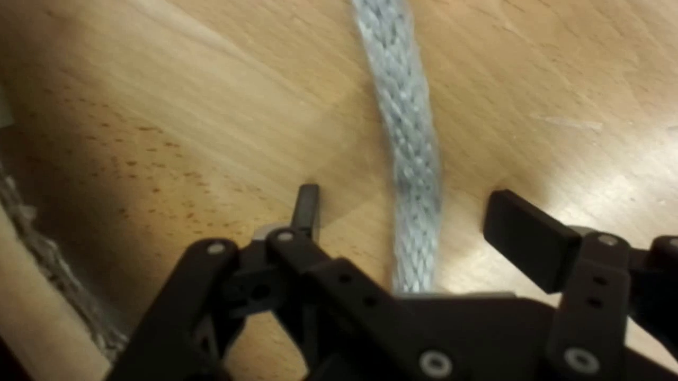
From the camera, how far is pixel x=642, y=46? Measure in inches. 5.3 in
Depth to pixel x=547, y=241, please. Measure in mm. 127 mm
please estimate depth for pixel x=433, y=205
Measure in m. 0.153 m
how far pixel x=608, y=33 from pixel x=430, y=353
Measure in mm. 130 mm
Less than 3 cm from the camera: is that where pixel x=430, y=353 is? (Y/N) N
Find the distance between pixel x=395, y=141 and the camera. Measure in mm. 146 mm
